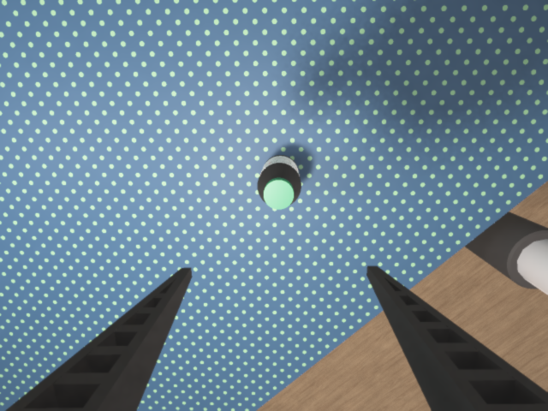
| camera-nearest of the surface at x=32, y=259 and the bottle at x=279, y=187 | the bottle at x=279, y=187 |
| the surface at x=425, y=232 camera distance | 47.0 cm |
| farthest of the surface at x=445, y=313 and the surface at x=11, y=92 | the surface at x=445, y=313 |
| the surface at x=191, y=255 distance from viewpoint | 49.1 cm |
| dist the bottle at x=279, y=187 to the surface at x=122, y=257 | 31.0 cm |
